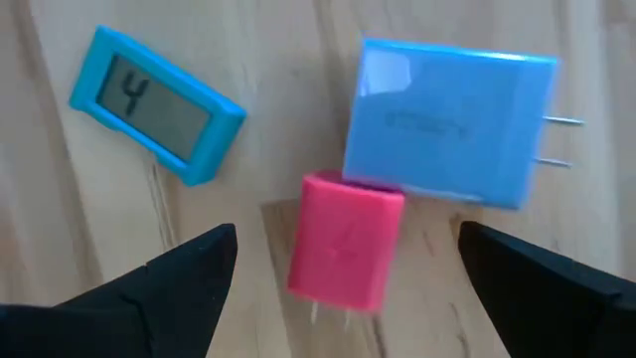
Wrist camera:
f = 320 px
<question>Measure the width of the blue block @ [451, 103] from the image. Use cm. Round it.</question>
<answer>5 cm</answer>
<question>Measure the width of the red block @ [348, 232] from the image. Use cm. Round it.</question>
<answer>3 cm</answer>
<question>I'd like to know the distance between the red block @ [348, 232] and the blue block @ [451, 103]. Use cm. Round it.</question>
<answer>5 cm</answer>
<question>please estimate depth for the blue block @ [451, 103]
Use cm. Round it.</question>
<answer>9 cm</answer>
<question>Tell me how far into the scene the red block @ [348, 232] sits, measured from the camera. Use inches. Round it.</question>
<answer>4 in</answer>
